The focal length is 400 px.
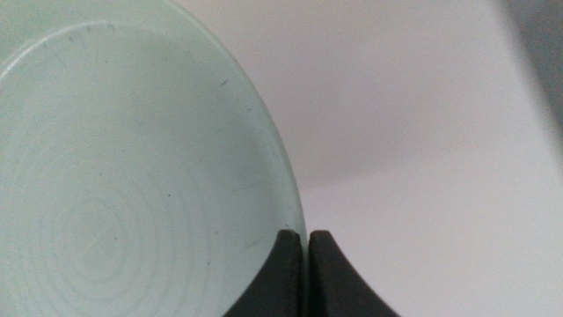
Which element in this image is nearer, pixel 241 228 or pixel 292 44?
pixel 241 228

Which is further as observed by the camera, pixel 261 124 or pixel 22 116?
pixel 261 124

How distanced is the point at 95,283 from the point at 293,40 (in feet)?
0.575

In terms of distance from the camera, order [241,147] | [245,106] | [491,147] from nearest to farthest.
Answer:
1. [241,147]
2. [491,147]
3. [245,106]

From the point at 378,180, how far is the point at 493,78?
0.084 meters

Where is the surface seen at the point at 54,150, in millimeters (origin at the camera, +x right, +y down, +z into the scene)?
(-86, -4, 154)

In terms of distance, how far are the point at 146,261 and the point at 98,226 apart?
2.3 cm

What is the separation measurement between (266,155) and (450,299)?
0.127 m

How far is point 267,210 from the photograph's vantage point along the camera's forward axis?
0.456 ft

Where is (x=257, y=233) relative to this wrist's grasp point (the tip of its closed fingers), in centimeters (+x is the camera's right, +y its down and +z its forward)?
(-1.4, -0.6, 2.1)

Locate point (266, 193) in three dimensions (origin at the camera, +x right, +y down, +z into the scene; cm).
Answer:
(-0.3, 1.1, 13.9)

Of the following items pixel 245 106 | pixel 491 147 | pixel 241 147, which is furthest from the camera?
pixel 245 106

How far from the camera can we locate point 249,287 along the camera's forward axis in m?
0.085

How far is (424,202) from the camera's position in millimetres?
220

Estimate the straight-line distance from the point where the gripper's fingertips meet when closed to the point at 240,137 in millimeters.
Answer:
49

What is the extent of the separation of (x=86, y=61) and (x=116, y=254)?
7.4 centimetres

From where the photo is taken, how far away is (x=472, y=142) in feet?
0.717

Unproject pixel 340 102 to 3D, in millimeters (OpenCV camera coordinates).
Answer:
(39, -35, 238)

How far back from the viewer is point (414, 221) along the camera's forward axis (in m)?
0.220

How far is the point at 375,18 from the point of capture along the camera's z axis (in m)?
0.239

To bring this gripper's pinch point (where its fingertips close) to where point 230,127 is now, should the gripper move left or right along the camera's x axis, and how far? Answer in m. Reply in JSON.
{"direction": "left", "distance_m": 0.023}

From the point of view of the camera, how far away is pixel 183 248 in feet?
0.475

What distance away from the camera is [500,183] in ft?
0.699

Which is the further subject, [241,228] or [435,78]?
[435,78]

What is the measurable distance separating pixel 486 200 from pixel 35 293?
0.714 feet

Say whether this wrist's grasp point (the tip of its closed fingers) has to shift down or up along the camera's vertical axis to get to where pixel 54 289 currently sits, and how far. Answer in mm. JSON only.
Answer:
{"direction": "down", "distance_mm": 18}

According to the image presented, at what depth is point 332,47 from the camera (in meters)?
0.243
